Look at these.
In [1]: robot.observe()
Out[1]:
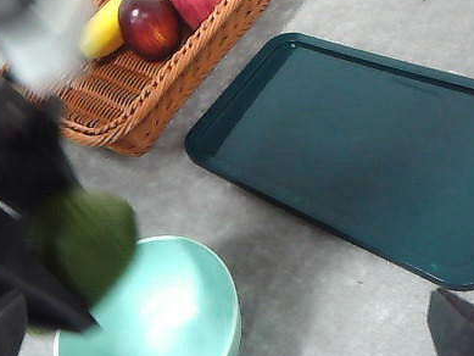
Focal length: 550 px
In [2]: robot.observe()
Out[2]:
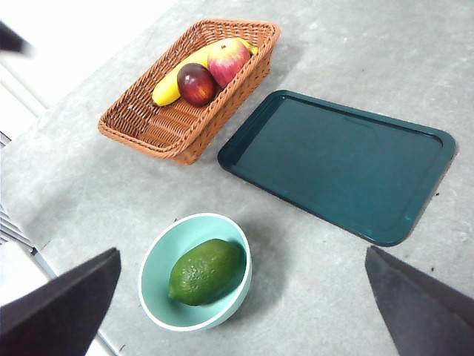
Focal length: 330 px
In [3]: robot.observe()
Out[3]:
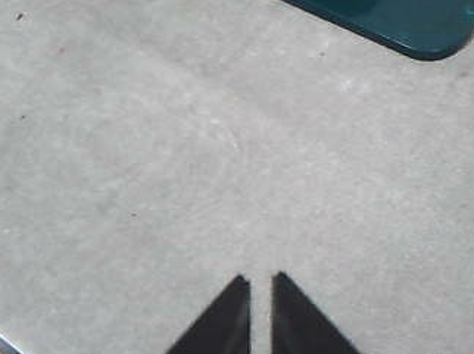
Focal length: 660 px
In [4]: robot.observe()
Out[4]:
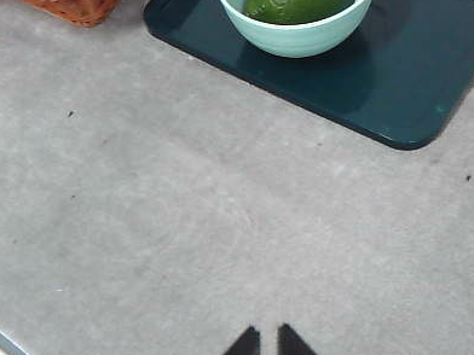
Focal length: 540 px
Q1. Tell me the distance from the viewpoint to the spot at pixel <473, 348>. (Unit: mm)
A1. 303

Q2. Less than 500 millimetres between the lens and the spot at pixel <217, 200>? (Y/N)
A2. Y

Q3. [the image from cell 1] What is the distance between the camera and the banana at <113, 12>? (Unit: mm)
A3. 550

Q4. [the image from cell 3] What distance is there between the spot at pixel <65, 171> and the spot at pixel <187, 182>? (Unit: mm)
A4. 71

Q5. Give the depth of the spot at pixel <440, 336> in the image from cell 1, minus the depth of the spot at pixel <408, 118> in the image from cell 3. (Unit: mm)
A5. -248

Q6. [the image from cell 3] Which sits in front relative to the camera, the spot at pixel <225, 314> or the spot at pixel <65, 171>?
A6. spot at pixel <225, 314>

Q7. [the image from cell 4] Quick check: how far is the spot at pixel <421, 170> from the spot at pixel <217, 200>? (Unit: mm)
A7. 142

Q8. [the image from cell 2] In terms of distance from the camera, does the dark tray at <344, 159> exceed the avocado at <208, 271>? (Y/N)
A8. Y

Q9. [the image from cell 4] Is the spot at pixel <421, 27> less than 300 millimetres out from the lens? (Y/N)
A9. N

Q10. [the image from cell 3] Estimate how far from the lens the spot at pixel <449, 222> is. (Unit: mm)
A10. 336

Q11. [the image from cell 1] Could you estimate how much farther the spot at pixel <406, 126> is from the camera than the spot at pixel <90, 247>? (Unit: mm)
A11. 172

